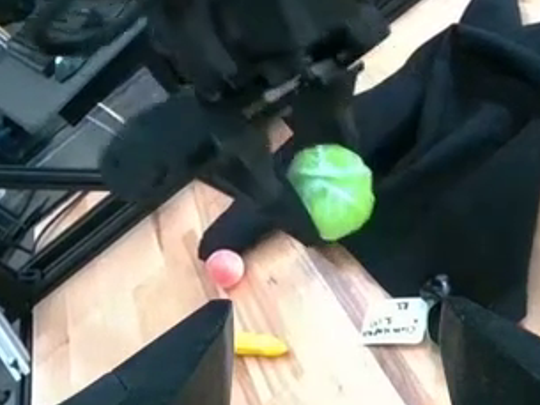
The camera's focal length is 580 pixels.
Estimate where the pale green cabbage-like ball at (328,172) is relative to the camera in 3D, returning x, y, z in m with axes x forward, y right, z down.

(0.308, 0.020, -0.028)

